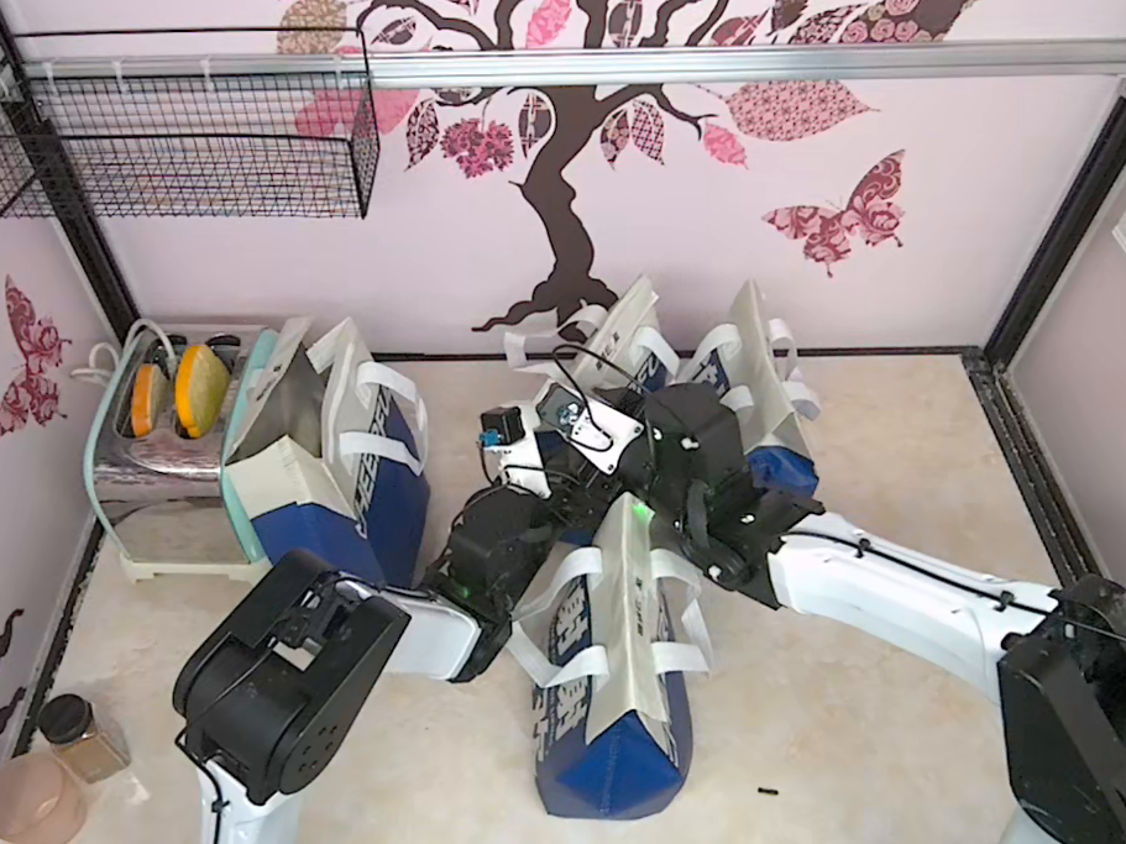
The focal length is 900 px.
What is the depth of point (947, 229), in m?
1.13
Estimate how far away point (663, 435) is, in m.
0.66
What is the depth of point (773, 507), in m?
0.67
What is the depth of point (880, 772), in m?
0.88
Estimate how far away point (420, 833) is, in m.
0.84
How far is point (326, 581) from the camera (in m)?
0.59
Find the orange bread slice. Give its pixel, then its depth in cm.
(150, 393), 92.7 cm
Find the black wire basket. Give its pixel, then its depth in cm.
(115, 125), 96.1 cm
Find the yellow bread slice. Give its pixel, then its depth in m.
(202, 377), 0.949 m
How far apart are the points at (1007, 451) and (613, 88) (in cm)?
67.7
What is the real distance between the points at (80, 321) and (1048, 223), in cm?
121.2
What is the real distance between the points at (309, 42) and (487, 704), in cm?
71.7
